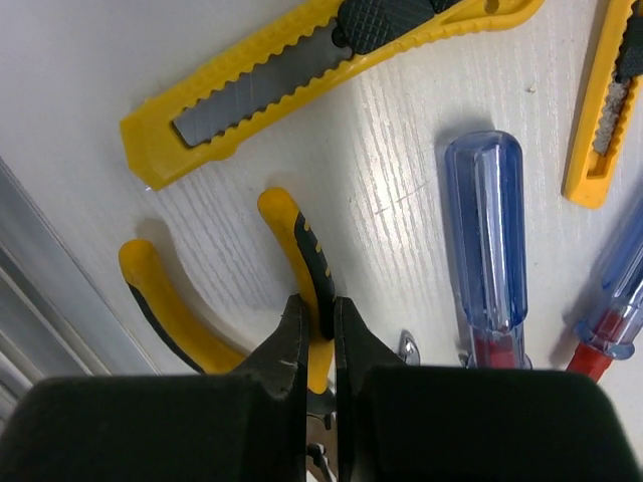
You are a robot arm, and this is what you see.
extra depth of the pliers located at column 297, row 241 over the yellow box cutter located at column 301, row 70	0.021 m.
the blue screwdriver located at column 485, row 231 observed depth	0.125 m.
closest between the surface at column 592, row 52 and the surface at column 558, row 357	The surface at column 592, row 52.
the surface at column 558, row 215 distance to camera	0.139 m.
est. distance the surface at column 448, row 112 to the blue screwdriver located at column 485, row 231	0.039 m.
the surface at column 448, row 112 distance to camera	0.121 m.
the surface at column 333, row 126 z distance from camera	0.121 m.
camera-to-surface at column 495, row 295 distance	0.135 m.
